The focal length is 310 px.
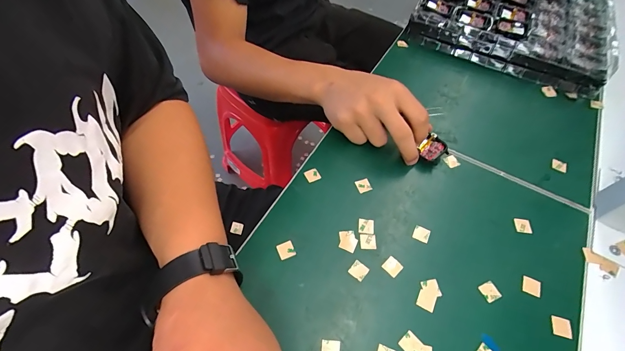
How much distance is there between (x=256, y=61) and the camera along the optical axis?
46.7 cm

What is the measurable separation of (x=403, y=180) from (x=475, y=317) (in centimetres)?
14.9

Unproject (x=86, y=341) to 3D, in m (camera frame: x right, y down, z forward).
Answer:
(-0.166, 0.121, 0.226)

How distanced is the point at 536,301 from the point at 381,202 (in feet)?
0.54

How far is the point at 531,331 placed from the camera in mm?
267

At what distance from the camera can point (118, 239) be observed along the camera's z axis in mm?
241

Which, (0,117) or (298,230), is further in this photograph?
(298,230)

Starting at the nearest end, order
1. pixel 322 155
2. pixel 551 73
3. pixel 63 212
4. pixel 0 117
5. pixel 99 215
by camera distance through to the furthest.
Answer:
pixel 0 117
pixel 63 212
pixel 99 215
pixel 322 155
pixel 551 73

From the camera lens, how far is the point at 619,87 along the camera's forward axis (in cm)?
41.8

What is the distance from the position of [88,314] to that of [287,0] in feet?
2.00

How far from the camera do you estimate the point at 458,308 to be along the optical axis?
0.901 ft

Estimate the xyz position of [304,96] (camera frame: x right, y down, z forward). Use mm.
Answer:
(-11, -107, 418)

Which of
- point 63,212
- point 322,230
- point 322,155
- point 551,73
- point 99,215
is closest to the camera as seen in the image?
point 63,212

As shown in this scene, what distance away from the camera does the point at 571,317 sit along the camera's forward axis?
0.27m

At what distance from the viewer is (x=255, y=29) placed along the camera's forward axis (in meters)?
0.62

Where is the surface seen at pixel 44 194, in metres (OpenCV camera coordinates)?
(-0.149, 0.011, 0.171)

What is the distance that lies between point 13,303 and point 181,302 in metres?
0.09

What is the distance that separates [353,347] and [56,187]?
0.24 meters

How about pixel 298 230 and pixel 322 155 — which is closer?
pixel 298 230

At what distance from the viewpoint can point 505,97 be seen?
43.2 centimetres

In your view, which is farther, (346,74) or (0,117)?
(346,74)

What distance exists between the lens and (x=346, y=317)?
0.876 ft

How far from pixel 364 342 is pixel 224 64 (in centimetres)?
44.8
